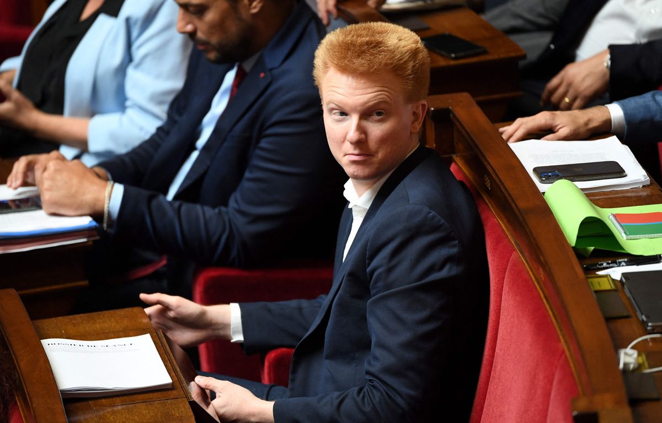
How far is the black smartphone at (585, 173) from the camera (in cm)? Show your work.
Opposite edges: (535, 176), (623, 169)
Actual size across the line of sight ≈ 14.2 cm
Apparent size = sqrt((623 - 535)^2 + (176 - 169)^2) = 88 px
Focal length ≈ 4490 px
Distance from the camera = focal length * actual size / apparent size = 4490 * 14.2 / 88 = 724.5 cm
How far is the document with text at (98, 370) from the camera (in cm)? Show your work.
Opposite edges: (51, 369), (163, 363)
Actual size across the line of sight ≈ 17.9 cm
Apparent size = sqrt((163 - 51)^2 + (369 - 363)^2) = 112 px
Distance from the camera = focal length * actual size / apparent size = 4490 * 17.9 / 112 = 717.6 cm
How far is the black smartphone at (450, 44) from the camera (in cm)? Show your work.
Opposite edges: (421, 38), (487, 52)
Actual size across the line of sight ≈ 12.2 cm
Apparent size = sqrt((487 - 421)^2 + (52 - 38)^2) = 67 px
Distance from the camera = focal length * actual size / apparent size = 4490 * 12.2 / 67 = 817.6 cm
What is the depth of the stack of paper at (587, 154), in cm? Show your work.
Opposite edges: (508, 144), (649, 183)
Actual size across the line of sight ≈ 23.9 cm
Apparent size = sqrt((649 - 508)^2 + (183 - 144)^2) = 146 px
Distance from the camera = focal length * actual size / apparent size = 4490 * 23.9 / 146 = 735.0 cm
